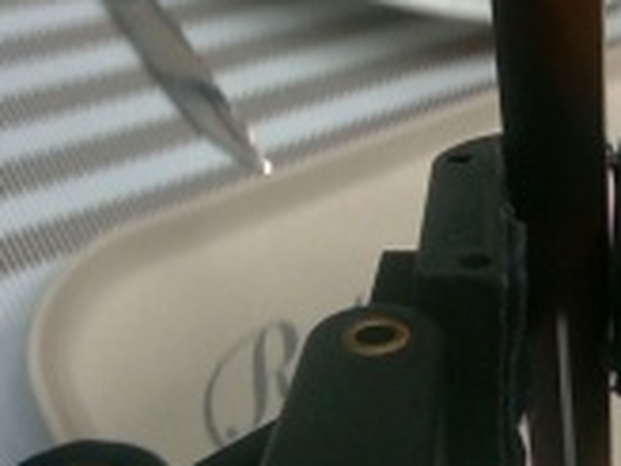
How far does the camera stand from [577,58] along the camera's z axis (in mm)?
78

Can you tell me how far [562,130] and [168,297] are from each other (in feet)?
0.505

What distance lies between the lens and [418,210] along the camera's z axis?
0.806 feet

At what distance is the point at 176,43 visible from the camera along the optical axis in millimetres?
270

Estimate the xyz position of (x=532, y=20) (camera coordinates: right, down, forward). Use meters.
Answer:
(0.021, -0.021, 0.077)

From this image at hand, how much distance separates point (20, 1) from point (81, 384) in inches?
5.17

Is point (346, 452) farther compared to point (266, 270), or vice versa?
point (266, 270)

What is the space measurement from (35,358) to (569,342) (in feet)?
0.457

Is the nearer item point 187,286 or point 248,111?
point 187,286

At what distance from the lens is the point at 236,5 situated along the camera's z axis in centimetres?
28.5

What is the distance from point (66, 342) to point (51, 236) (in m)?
0.034

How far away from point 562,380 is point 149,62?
20.2 centimetres

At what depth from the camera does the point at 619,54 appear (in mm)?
290

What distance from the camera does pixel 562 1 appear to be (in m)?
0.075

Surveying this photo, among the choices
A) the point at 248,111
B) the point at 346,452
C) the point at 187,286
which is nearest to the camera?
the point at 346,452

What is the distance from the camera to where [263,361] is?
0.214 meters

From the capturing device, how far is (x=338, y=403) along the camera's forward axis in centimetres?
6.5

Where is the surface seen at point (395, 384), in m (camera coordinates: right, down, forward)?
(0.007, 0.012, 0.066)

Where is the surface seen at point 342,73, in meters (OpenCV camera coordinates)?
(0.011, -0.053, 0.276)

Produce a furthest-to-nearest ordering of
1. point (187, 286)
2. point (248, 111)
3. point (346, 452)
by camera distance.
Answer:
point (248, 111) → point (187, 286) → point (346, 452)

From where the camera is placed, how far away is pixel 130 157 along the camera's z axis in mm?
246
